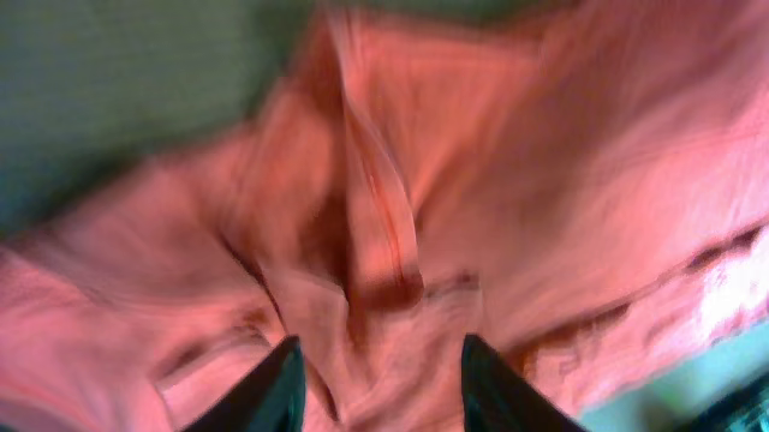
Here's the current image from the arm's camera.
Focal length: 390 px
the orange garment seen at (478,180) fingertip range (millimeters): 146
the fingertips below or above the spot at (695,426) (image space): above
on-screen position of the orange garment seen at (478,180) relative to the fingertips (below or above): above
